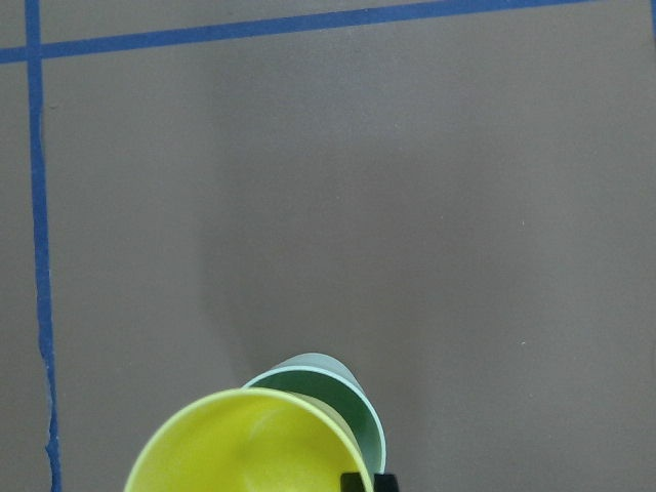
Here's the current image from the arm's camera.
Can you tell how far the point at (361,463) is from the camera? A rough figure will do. It's about 6 inches away.
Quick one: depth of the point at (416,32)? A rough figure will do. 12 inches.
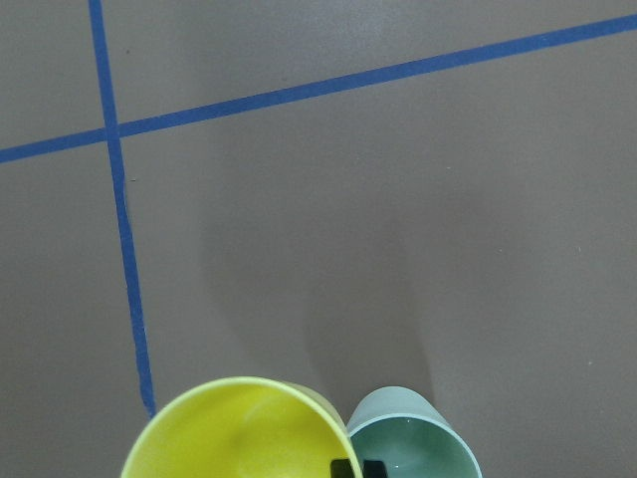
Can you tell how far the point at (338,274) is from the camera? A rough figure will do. It's about 13 inches away.
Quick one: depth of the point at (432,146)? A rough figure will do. 13 inches.
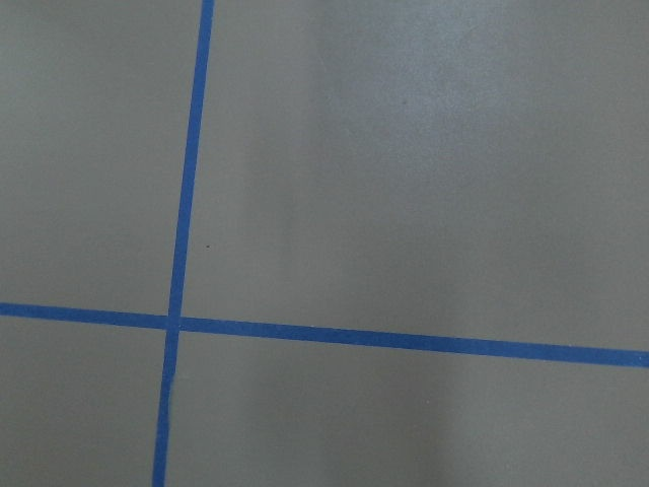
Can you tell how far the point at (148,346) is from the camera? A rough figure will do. It's about 14 inches away.
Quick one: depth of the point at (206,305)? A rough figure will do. 13 inches.
